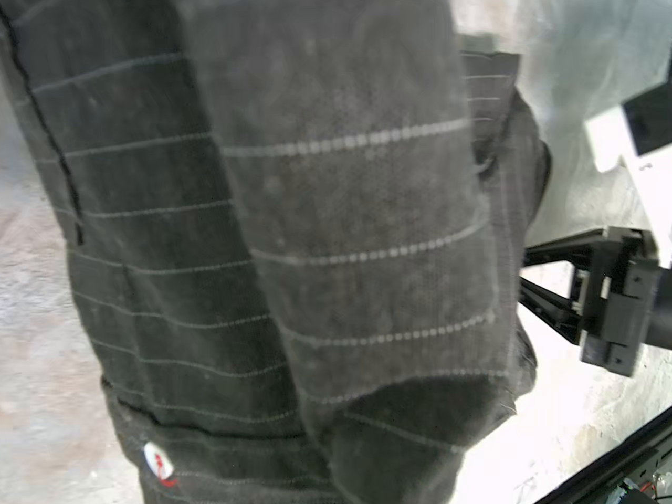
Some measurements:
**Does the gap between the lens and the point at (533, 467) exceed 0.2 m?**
yep

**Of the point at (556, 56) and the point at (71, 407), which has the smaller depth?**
point at (71, 407)

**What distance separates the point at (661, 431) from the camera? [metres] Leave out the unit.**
0.408

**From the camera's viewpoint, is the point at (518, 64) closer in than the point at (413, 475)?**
nope

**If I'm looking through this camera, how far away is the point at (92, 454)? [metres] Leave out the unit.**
0.191

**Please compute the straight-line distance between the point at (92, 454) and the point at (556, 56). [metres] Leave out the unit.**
0.385

